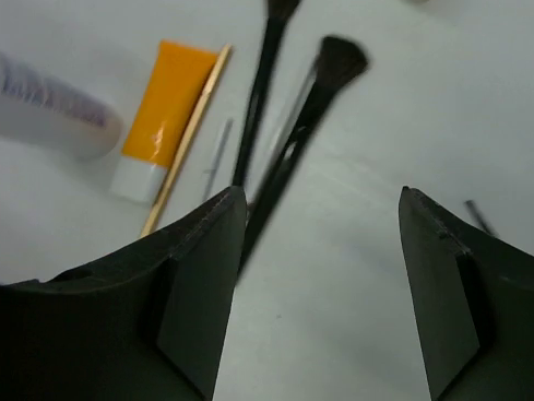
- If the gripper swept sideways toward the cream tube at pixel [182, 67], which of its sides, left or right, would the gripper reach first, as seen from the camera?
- right
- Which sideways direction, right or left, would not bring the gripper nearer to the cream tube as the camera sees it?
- right
